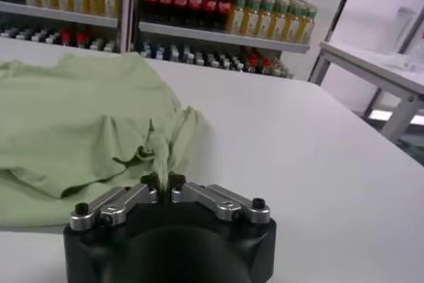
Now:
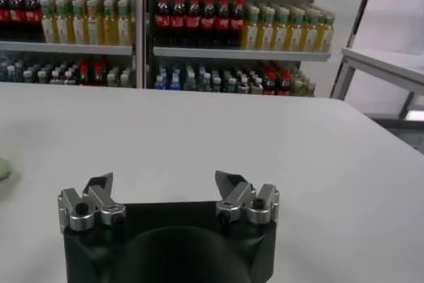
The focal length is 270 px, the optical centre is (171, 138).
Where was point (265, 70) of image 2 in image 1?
[247, 56]
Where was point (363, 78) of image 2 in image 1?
[337, 72]
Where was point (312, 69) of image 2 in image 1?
[291, 61]
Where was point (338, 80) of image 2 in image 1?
[313, 74]
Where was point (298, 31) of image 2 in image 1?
[282, 21]
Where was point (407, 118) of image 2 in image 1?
[371, 116]
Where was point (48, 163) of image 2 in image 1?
[35, 110]
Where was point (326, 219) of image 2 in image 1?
[292, 175]
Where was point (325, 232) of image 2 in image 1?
[291, 183]
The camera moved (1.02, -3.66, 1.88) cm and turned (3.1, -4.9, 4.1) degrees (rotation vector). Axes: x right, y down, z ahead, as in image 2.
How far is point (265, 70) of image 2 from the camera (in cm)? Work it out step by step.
Match in image 1: (247, 56)
Lens distortion: small
With the camera's turn undone = (247, 56) rotated by (-3.1, 4.9, -4.1) degrees = (265, 64)
Parallax in y = 64 − 70 = -6 px, too small to triangulate
Estimated depth ≈ 149.3 cm
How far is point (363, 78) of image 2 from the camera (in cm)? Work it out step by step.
Match in image 1: (337, 72)
Lens distortion: small
With the camera's turn undone = (337, 72) rotated by (-3.1, 4.9, -4.1) degrees = (363, 71)
Parallax in y = 71 − 78 = -7 px, too small to triangulate
Estimated depth ≈ 201.2 cm
